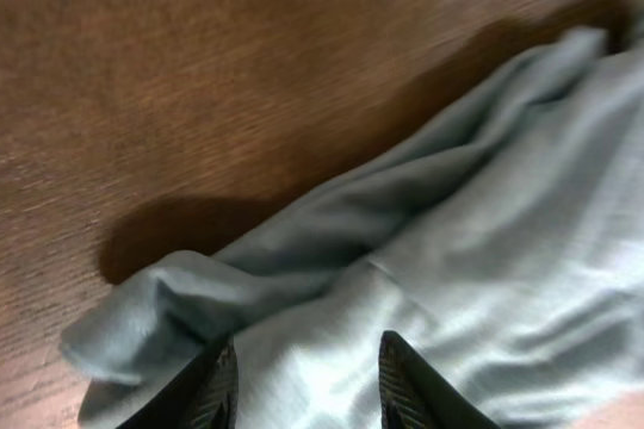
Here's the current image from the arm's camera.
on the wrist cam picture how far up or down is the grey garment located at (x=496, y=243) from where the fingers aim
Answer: Up by 0.004m
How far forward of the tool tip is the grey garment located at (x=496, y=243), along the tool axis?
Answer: 0.046m
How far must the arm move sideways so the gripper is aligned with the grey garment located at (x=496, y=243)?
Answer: Right by 0.065m
